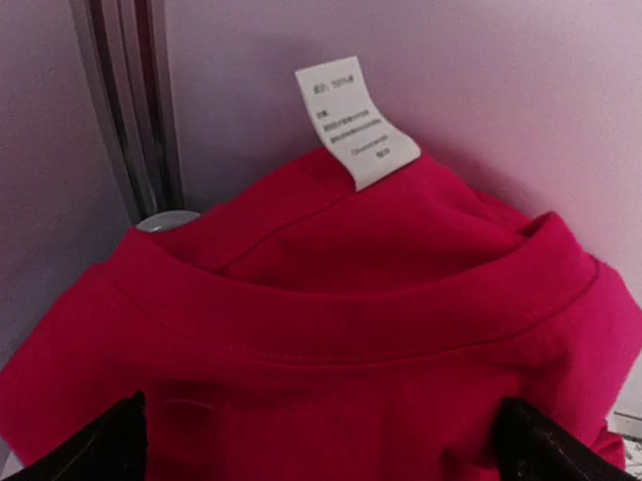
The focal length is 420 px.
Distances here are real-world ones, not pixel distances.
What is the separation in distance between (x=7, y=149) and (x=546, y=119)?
22.3 centimetres

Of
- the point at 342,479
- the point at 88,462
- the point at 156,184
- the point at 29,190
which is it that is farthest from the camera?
the point at 156,184

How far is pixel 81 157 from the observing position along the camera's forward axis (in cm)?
19.1

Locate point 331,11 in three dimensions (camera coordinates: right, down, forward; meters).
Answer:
(0.004, -0.087, 0.141)

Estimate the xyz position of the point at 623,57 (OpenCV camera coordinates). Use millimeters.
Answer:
(109, -64, 111)

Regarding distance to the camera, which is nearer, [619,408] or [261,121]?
[261,121]

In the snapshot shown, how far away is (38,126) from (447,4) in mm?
176

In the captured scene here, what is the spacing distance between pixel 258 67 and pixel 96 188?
0.397 ft

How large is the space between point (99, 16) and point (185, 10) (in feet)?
0.132

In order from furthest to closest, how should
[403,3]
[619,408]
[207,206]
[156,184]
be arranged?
[619,408], [207,206], [156,184], [403,3]

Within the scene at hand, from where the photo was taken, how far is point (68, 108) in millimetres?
167

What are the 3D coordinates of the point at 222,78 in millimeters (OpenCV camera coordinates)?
(-48, -78, 185)

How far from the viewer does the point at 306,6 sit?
0.468ft

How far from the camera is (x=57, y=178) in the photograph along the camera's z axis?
0.179m

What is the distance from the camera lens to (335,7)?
0.140 metres

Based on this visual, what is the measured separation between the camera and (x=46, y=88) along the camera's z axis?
0.146 metres

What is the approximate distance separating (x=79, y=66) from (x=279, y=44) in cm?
9.6

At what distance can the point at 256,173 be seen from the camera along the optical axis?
0.770 feet

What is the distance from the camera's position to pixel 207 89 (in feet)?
0.638

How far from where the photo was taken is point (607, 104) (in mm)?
128

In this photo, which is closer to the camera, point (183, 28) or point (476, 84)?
point (476, 84)

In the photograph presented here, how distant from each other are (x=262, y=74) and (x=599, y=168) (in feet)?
0.516

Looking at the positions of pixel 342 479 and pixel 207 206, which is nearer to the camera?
pixel 342 479
